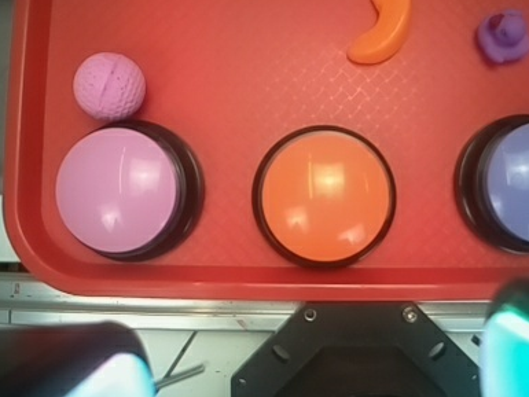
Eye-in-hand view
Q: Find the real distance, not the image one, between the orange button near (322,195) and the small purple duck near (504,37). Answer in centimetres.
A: Approximately 14.9 cm.
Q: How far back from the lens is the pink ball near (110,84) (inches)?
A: Somewhere near 9.8 in.
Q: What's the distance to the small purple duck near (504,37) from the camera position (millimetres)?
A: Its depth is about 272 mm.
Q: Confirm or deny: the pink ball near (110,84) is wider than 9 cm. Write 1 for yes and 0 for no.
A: 0
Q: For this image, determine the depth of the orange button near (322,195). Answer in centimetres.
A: Approximately 25.0 cm.
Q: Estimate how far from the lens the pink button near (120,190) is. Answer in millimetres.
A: Looks like 247 mm.
